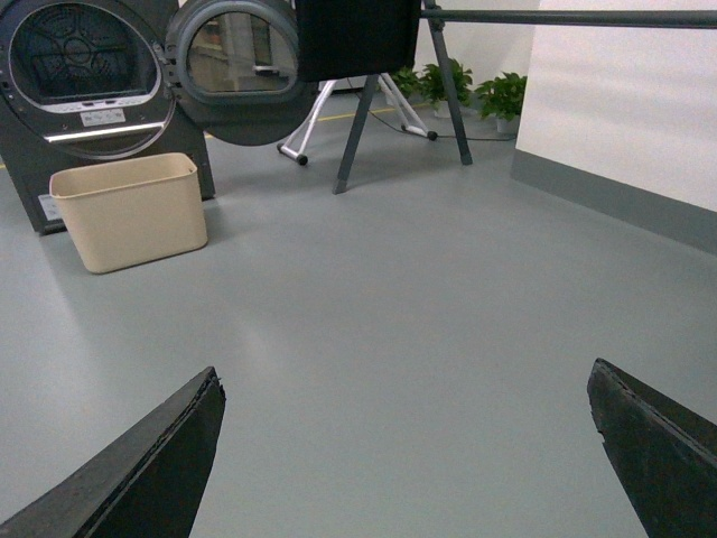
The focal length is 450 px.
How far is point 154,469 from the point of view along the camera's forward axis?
0.072 m

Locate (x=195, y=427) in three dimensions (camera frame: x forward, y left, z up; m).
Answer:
(0.085, 0.031, -0.029)

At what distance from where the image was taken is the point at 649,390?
8.4cm

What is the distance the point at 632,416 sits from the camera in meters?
0.084

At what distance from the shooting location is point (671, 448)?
2.98 inches

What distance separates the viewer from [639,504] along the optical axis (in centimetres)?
8.5

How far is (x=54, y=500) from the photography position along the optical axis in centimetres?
6.4

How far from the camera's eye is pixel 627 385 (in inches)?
3.47

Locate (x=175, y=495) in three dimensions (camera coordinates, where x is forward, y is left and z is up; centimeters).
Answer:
(7.9, 3.3, -4.0)

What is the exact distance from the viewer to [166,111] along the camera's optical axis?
1.435m

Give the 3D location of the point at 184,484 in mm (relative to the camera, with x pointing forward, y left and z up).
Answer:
(82, 32, -39)

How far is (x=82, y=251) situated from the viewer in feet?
3.954
